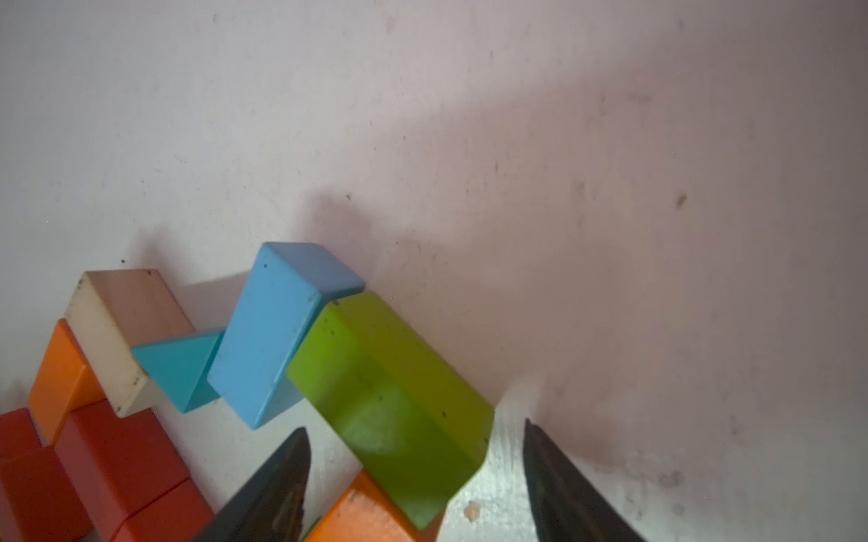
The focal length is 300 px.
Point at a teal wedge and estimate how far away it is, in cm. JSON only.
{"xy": [179, 366], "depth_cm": 11.9}
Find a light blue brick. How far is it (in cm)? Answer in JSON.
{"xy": [268, 329], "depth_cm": 10.4}
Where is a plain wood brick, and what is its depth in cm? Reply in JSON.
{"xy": [118, 329], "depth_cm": 13.0}
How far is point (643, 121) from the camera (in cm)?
8.9
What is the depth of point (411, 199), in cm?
11.2
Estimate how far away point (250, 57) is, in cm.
13.5
